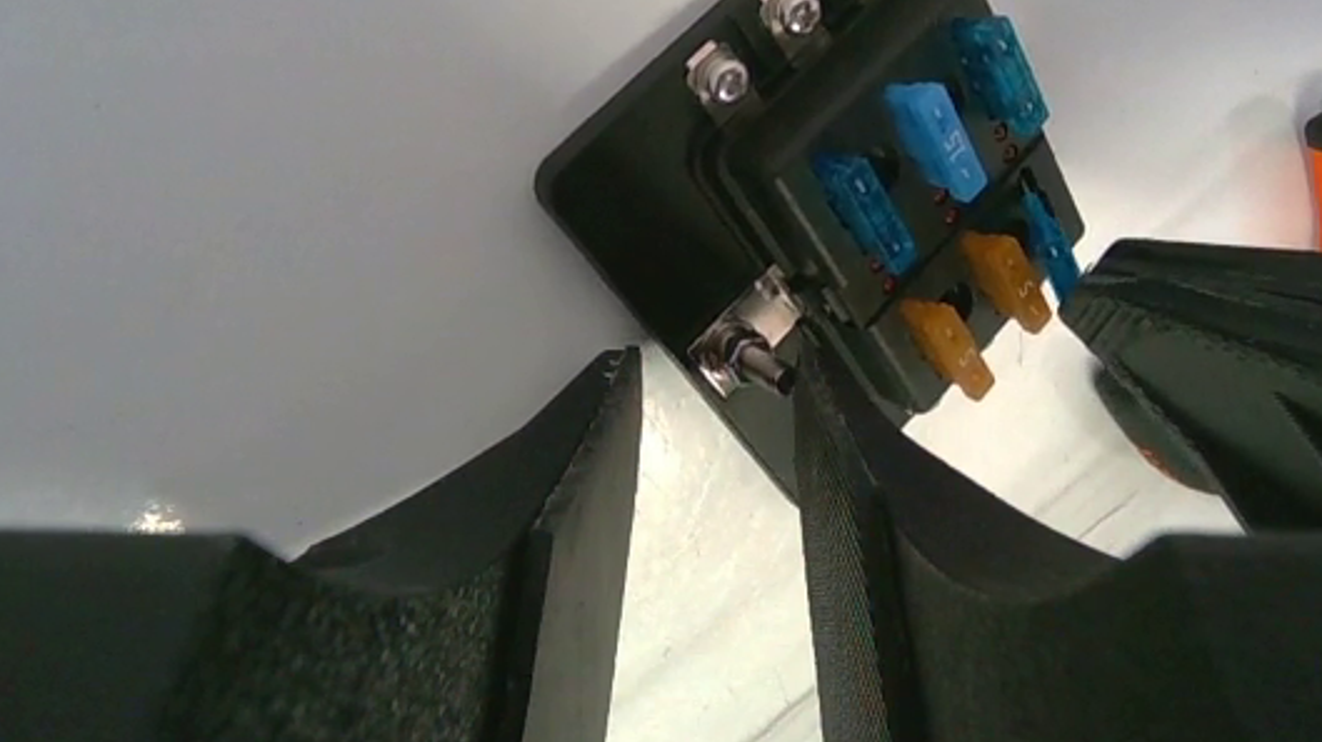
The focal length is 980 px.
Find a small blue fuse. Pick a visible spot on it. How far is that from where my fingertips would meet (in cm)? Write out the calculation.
Where the fingertips would meet: at (674, 359), depth ≈ 15.0 cm
Small blue fuse: at (855, 193), depth ≈ 13.9 cm
Ahead = object depth - fingertip depth = 13.9 - 15.0 = -1.1 cm
Right of the fingertips ≈ 2.6 cm
Down from the fingertips ≈ -2.5 cm
Total distance = √(ahead² + right² + down²) = √((-1.1)² + 2.6² + (-2.5)²) = 3.8 cm
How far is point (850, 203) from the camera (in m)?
0.139
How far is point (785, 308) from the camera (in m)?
0.155
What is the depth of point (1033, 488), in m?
0.219
